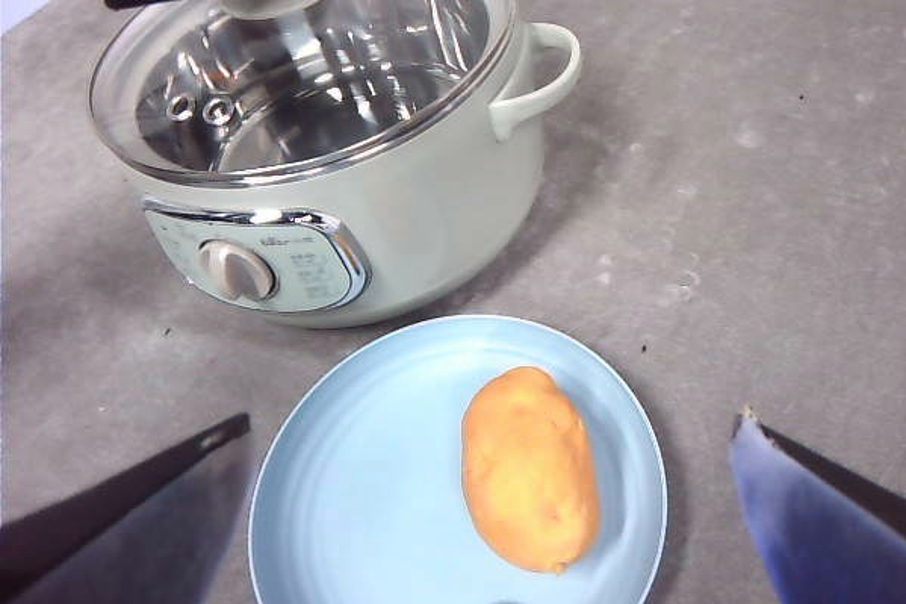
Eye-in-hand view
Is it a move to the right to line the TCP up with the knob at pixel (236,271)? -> nope
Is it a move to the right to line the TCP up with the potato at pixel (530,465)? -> yep
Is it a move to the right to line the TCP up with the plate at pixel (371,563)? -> nope
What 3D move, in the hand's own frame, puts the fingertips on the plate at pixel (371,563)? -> 6.0 cm left / 16.6 cm down / 14.7 cm forward
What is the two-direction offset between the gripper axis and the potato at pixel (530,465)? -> 1.5 cm right / 9.8 cm down
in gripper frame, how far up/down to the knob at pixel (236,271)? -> 4.0 cm down
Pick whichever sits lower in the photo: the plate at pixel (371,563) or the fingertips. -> the plate at pixel (371,563)
